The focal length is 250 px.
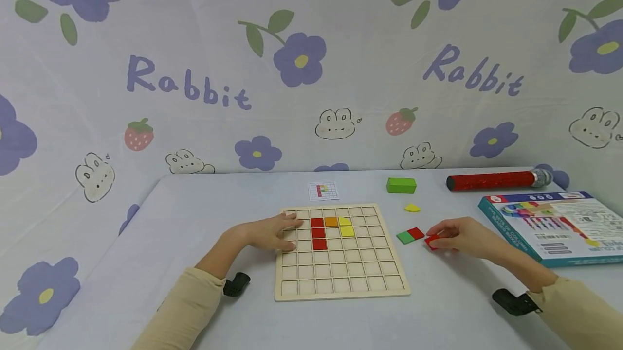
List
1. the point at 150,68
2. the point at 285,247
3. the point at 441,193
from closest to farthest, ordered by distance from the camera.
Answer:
the point at 285,247
the point at 150,68
the point at 441,193

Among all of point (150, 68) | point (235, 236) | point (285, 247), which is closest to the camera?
point (235, 236)

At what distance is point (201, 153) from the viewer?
0.671 m

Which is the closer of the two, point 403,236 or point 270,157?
point 403,236

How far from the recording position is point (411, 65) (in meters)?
0.529

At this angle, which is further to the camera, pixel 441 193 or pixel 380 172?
pixel 380 172

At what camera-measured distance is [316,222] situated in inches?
21.07

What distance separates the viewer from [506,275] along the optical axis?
0.429 meters

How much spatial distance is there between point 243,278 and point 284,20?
19.94 inches

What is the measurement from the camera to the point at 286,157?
66.4cm

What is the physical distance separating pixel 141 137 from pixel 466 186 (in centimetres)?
77.9

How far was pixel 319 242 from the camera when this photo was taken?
19.40 inches

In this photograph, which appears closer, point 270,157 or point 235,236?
point 235,236

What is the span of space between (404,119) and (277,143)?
315 millimetres

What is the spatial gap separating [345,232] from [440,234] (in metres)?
0.175

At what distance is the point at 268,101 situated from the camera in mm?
560

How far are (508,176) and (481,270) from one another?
300 millimetres

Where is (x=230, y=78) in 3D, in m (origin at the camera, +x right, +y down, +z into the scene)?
(-0.160, -0.223, 0.532)

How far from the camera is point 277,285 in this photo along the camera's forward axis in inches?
16.81

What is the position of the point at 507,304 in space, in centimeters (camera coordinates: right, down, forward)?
(29.2, 21.1, 36.8)

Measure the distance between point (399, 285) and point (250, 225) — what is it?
0.272 meters

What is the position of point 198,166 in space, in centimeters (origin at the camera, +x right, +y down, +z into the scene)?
(-29.8, -2.3, 69.8)

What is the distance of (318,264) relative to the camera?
1.501 feet
